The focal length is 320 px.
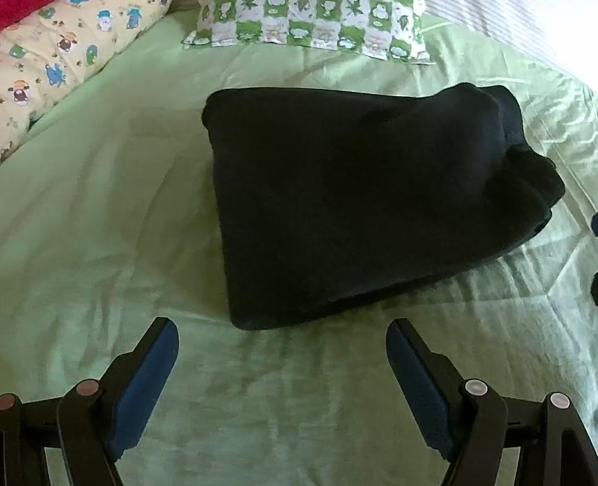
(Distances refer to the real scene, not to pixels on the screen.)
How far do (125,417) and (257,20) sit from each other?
46.0 cm

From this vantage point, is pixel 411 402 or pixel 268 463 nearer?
pixel 411 402

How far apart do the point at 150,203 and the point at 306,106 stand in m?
0.126

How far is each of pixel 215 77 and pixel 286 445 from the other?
0.359m

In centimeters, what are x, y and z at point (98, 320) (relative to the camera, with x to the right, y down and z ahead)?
(-11.2, 4.5, 15.3)

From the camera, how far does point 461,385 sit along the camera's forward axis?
74 mm

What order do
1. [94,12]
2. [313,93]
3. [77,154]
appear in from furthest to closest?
1. [94,12]
2. [77,154]
3. [313,93]

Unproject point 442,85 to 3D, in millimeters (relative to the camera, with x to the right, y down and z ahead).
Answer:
(198, -211, 368)

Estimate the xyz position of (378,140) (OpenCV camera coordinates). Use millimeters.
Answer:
(47, -59, 178)

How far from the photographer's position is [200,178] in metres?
0.230

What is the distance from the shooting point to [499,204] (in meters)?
0.172

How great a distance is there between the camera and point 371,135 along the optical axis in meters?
0.180

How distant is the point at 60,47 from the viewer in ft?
0.857

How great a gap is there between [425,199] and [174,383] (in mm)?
161

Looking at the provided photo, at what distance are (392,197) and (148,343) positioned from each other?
13.3 centimetres

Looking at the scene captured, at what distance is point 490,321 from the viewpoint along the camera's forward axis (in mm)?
176

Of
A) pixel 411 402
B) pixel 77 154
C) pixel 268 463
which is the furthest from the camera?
pixel 77 154

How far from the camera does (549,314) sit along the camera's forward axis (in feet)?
0.595

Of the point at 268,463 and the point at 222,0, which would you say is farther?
the point at 222,0

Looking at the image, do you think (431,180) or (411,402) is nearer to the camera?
(411,402)

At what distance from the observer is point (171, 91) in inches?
12.04

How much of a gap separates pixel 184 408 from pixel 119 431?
81 millimetres

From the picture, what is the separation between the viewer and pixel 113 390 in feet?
0.223
